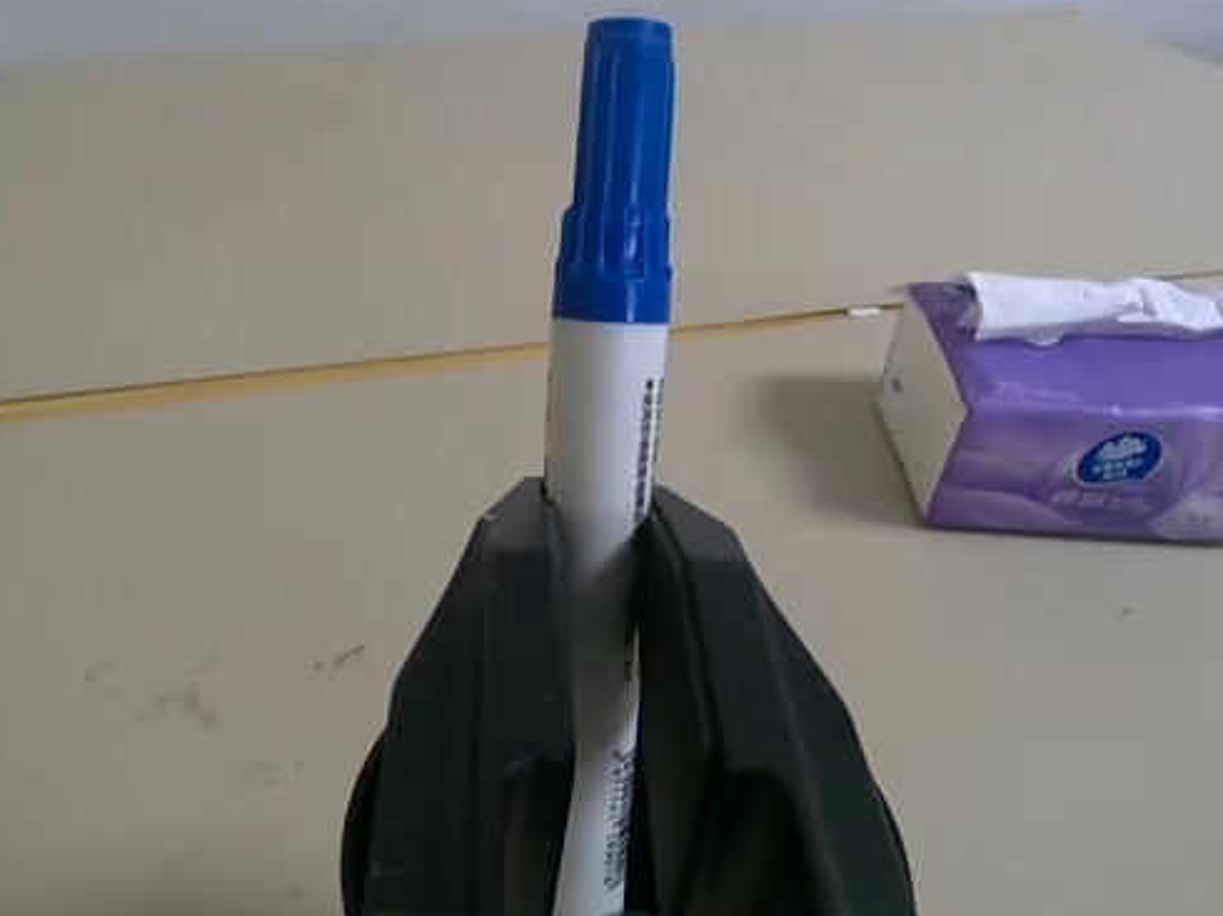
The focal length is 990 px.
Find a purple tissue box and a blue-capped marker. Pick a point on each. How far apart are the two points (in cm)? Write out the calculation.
Purple tissue box: pixel (1156, 438), depth ≈ 34.6 cm
Blue-capped marker: pixel (612, 273), depth ≈ 11.5 cm
Gap across the image ≈ 22.2 cm
Depth gap = 34.6 - 11.5 = 23.1 cm
Distance = √(gap across the image² + depth gap²) = √(22.2² + 23.1²) = 32.0 cm
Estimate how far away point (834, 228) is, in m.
0.611
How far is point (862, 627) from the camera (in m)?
0.345
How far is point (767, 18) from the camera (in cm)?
109.0
